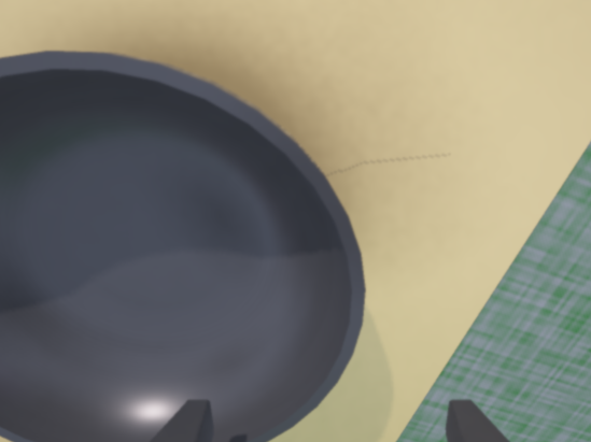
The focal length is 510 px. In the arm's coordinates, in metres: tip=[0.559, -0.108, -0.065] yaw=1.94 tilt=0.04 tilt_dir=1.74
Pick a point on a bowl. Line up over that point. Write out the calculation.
Bowl: pixel (152, 259)
Where the gripper would land: (327, 380)
Offset right in the picture ≈ -0.045 m
Offset up in the picture ≈ 0.020 m
Picture right, in the arm's axes = (cos(yaw), sin(yaw)) = (cos(1.94), sin(1.94)) = (-0.361, 0.933)
Picture up, in the arm's axes = (-sin(yaw), cos(yaw)) = (-0.933, -0.361)
Move = offset right · picture right + offset up · picture up = -0.045 · (-0.361, 0.933) + 0.020 · (-0.933, -0.361) = (-0.002, -0.049) m
Target = tip + move = (0.559, -0.108) + (-0.002, -0.049) = (0.557, -0.157) m
Length of the move = √((-0.002)² + (-0.049)²) = 0.049 m
Lined up to begin with (within 0.02 m)? 0.049 ≥ 0.02, so no
